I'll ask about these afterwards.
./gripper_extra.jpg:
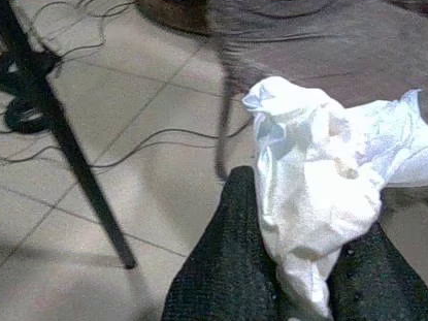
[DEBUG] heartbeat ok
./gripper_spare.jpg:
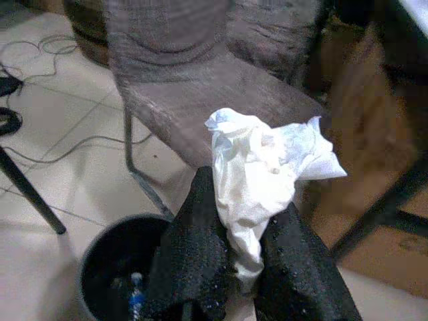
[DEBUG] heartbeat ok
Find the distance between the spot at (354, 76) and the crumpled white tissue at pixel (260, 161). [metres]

0.97 m.

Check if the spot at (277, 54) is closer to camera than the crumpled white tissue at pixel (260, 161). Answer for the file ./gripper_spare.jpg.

No.

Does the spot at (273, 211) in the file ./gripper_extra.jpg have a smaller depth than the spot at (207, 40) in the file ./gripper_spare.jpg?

Yes.

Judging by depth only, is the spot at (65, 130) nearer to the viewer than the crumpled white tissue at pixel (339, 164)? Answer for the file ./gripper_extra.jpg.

No.

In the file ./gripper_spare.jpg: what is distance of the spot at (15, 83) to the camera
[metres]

1.20 m.

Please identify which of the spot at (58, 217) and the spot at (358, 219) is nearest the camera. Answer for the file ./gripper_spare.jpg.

The spot at (358, 219).

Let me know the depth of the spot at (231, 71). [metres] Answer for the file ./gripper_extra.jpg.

0.73 m.

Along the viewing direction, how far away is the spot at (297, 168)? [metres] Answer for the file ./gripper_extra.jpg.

0.07 m.

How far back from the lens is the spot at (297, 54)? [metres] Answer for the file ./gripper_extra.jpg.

0.70 m.

